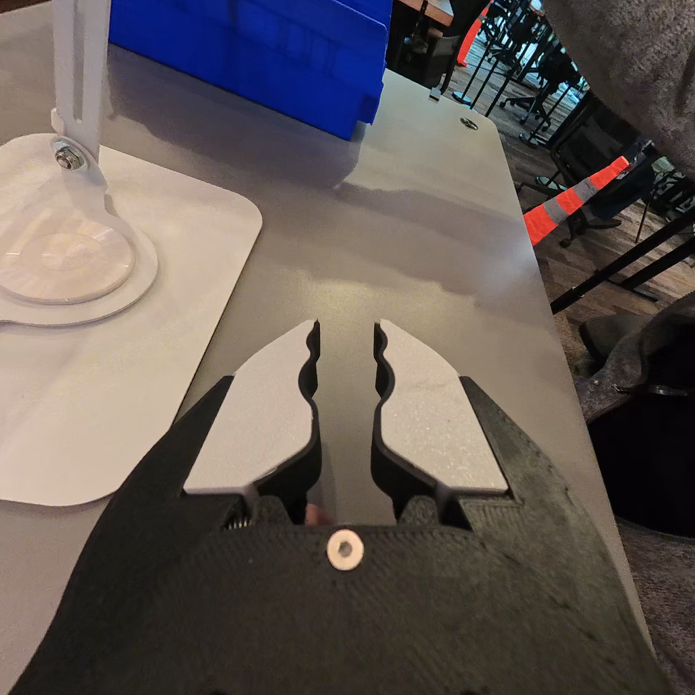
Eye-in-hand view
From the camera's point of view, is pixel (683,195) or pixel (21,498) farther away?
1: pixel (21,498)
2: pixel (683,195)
2
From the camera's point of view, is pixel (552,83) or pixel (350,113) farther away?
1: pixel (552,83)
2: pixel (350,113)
1
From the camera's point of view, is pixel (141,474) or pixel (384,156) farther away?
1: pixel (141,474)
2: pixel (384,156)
2
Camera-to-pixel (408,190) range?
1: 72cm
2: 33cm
2
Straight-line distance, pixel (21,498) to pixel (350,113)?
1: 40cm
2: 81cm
1
